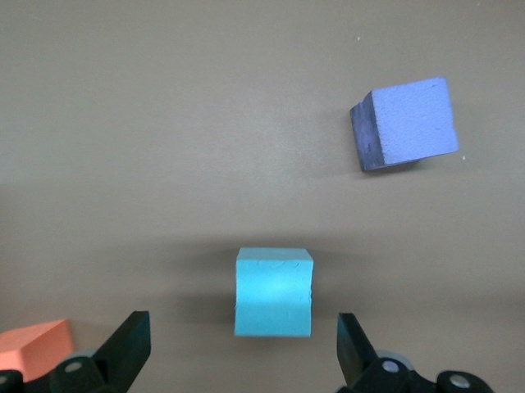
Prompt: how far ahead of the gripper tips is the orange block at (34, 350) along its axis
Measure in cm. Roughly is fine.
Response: 9 cm

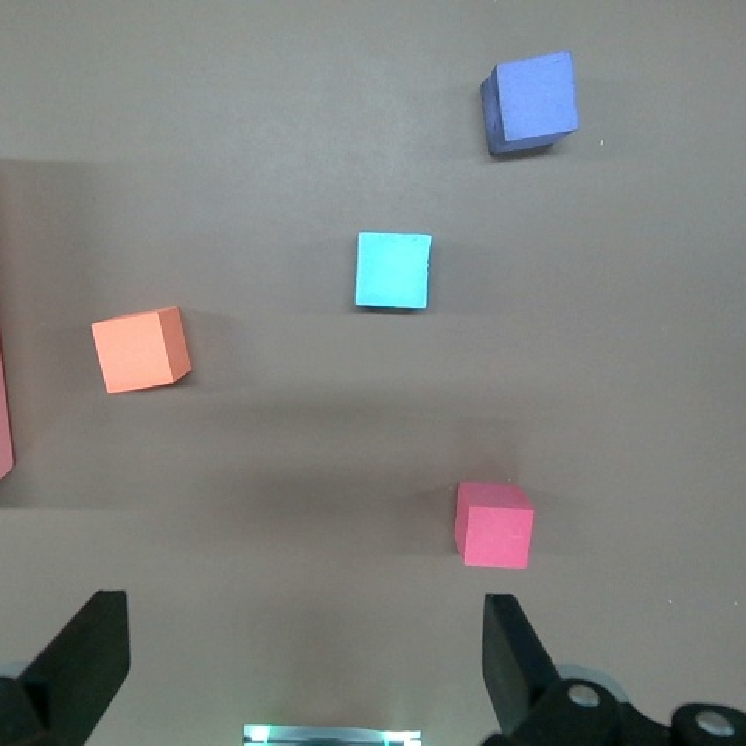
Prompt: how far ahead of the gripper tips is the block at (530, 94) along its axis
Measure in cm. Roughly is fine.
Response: 32 cm

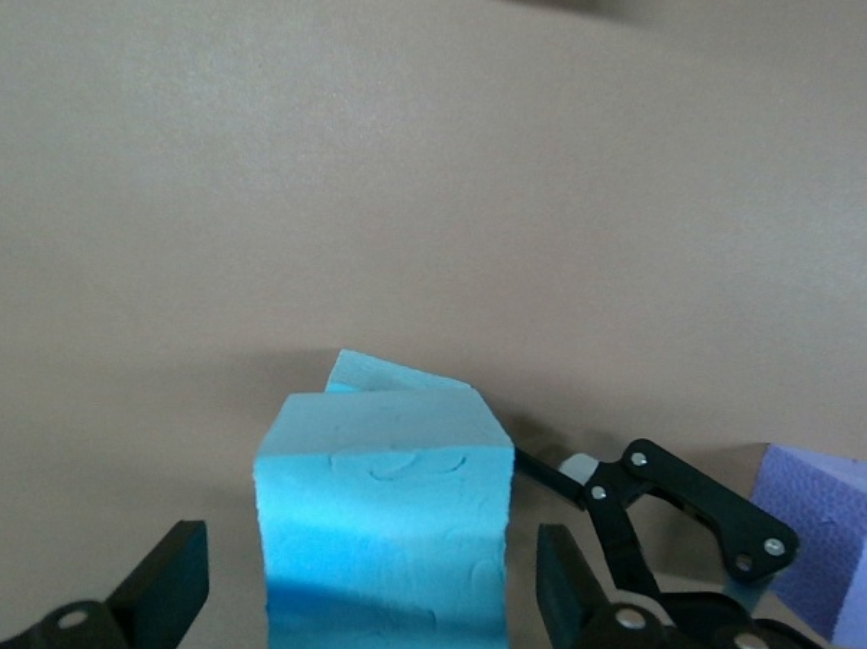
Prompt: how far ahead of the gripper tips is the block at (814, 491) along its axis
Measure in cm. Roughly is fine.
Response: 6 cm

